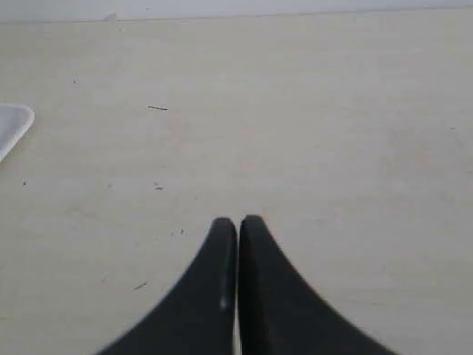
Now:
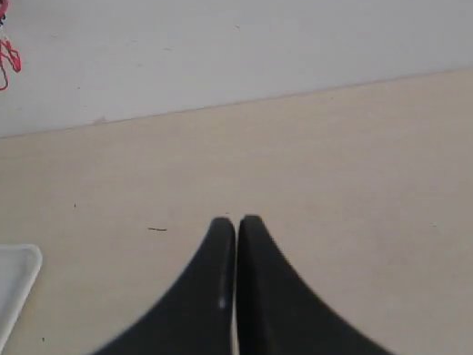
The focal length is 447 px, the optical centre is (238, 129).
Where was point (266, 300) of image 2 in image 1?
on the gripper
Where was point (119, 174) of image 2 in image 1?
[124, 58]
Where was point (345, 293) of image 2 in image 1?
[349, 174]
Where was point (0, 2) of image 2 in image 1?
out of view
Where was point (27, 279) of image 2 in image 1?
[16, 131]
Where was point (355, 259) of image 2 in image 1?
[363, 148]
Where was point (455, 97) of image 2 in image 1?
out of view
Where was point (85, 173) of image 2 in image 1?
[89, 54]
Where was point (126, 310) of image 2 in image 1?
[116, 167]
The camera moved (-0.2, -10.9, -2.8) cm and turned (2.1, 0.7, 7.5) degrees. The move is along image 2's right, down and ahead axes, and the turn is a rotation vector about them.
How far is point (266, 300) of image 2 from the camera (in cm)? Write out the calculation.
Same point in image 1: it moves with the camera, so can't triangulate
Estimated depth ≈ 7.8 cm
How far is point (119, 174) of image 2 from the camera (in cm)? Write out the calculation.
Same point in image 1: (124, 58)
Lens distortion: small
Without the rotation = (124, 58) rotated by (-2.1, -0.7, -7.5) degrees = (111, 90)
Shift in y = 90 - 174 = -84 px
Pixels from centre = 90 - 129 = -39 px
Depth = (focal length × move down - pixels from centre × move ahead) / shift = (447 × (-10.9) - (-39) × (-2.8)) / (-84) = (-4872.3 - 109.2) / (-84) = -4981.5 / (-84) = 59.3 cm
